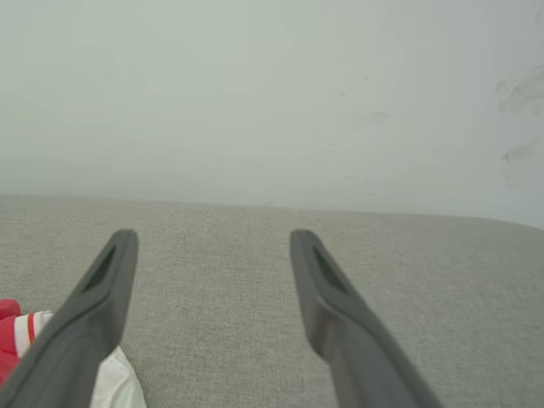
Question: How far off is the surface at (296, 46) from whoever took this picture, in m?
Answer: about 0.528 m

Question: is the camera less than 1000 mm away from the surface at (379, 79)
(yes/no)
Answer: yes

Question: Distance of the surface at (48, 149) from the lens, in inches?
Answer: about 22.9 in

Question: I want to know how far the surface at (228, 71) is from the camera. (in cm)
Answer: about 53.9 cm

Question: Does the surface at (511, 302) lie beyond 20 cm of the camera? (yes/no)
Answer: yes

